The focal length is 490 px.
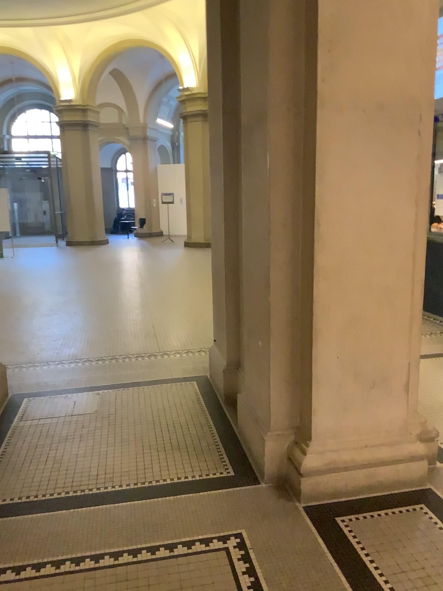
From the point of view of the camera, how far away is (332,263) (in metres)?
2.39

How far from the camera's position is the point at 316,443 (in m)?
2.51

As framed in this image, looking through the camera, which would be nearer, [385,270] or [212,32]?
[385,270]

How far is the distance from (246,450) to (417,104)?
6.99 feet

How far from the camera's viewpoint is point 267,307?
2680mm

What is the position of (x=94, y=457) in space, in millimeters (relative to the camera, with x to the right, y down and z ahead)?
(-757, 1009, 2945)

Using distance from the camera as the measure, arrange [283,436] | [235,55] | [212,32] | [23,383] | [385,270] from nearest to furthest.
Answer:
[385,270]
[283,436]
[235,55]
[212,32]
[23,383]

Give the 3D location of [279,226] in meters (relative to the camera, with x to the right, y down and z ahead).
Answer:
(0.31, -0.33, 2.56)

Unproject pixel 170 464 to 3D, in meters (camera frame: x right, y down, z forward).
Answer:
(-0.29, 1.02, 2.87)

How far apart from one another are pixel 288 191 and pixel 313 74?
0.57m

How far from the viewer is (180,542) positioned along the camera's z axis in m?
2.21

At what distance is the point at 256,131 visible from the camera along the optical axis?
8.64 ft

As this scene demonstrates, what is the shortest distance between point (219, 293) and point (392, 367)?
1545 mm

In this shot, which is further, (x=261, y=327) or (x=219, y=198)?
(x=219, y=198)

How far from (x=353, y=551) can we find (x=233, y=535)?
20.9 inches

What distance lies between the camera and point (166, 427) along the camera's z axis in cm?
335

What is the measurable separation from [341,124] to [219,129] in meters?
1.37

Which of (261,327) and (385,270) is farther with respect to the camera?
(261,327)

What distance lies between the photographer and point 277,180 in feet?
8.30

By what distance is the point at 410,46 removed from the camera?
7.42 feet

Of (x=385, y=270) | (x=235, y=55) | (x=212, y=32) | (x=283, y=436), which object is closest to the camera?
(x=385, y=270)

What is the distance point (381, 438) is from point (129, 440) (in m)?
1.55

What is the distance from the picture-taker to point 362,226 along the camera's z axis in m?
2.39
